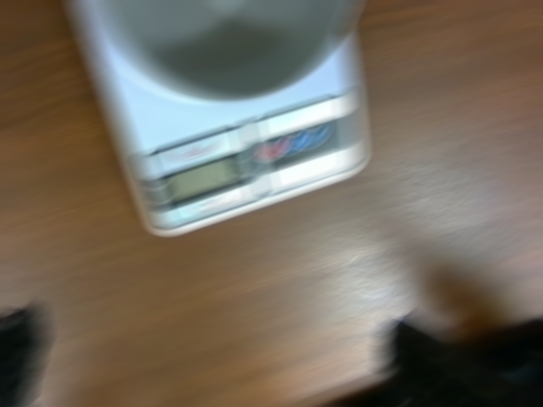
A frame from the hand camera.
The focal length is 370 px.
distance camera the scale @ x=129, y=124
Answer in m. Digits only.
0.224
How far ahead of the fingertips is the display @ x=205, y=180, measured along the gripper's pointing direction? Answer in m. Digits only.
0.157
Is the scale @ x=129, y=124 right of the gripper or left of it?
left
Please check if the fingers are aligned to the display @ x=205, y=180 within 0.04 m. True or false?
true
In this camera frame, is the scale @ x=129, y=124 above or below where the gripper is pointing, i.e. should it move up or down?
up
